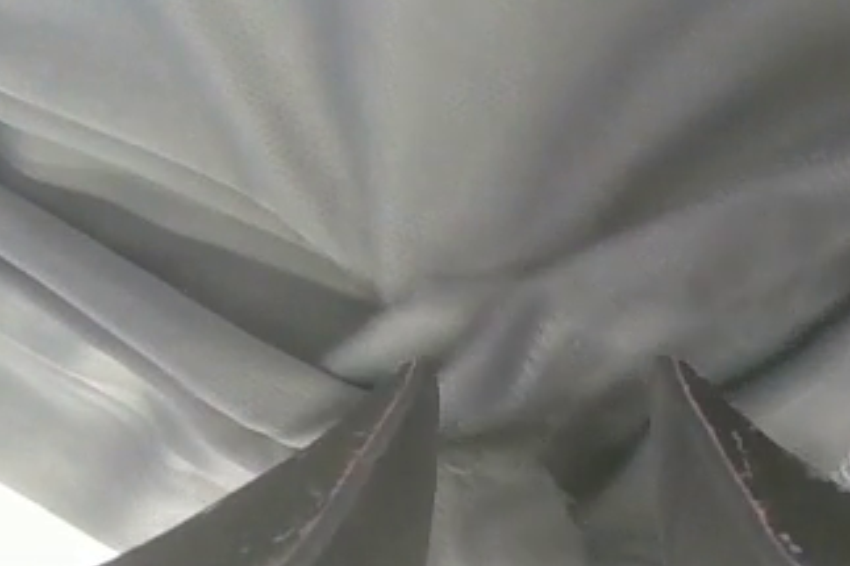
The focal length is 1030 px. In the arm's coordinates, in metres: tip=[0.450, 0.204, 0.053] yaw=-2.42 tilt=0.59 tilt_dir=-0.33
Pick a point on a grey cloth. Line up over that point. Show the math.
Grey cloth: pixel (235, 27)
Where the gripper would land: (578, 347)
Error right in the picture ≈ -0.064 m
Error up in the picture ≈ 0.047 m
Picture right, in the arm's axes = (cos(yaw), sin(yaw)) = (cos(-2.42), sin(-2.42)) = (-0.751, -0.661)
Picture up, in the arm's axes = (-sin(yaw), cos(yaw)) = (0.661, -0.751)
Move = error right * picture right + error up * picture up = -0.064 * (-0.751, -0.661) + 0.047 * (0.661, -0.751) = (0.079, 0.007) m
New position = tip + move = (0.450, 0.204) + (0.079, 0.007) = (0.529, 0.211) m
Distance to move = sqrt(0.079^2 + 0.007^2) = 0.079 m
Already lined up (within 0.02 m)? 0.079 >= 0.02, so no
